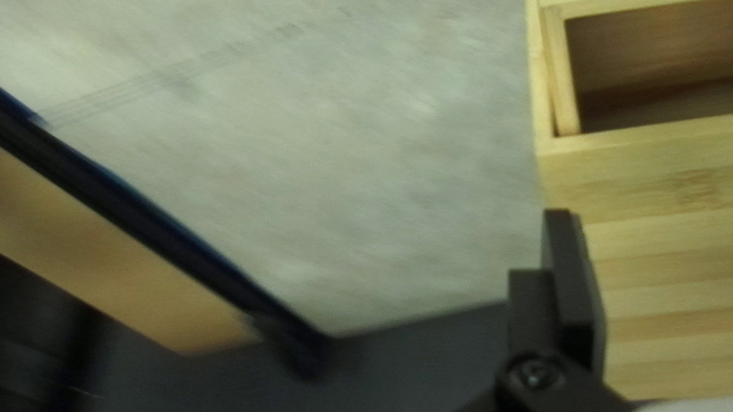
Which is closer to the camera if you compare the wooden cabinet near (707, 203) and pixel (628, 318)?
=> the wooden cabinet near (707, 203)
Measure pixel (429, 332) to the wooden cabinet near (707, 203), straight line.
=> 47.7cm
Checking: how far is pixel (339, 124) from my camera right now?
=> 45.3cm
